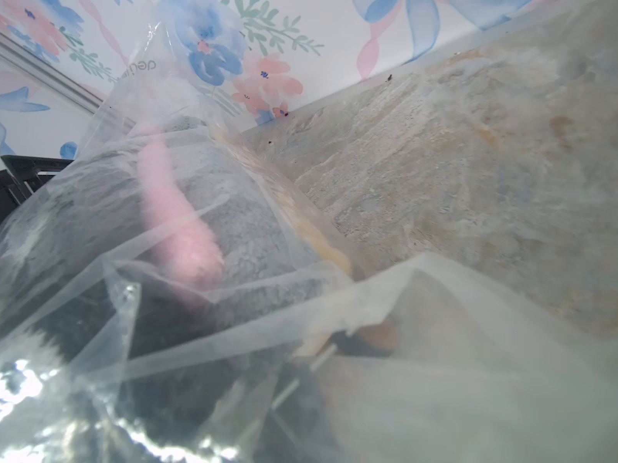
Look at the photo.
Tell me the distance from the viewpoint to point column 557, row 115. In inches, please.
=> 7.8 in
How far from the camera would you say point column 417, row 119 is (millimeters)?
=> 272 mm
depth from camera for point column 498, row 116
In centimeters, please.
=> 22.3 cm
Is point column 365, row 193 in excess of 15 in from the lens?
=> No
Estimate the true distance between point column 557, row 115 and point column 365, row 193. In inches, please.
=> 6.1 in
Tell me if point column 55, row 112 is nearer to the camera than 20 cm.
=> No
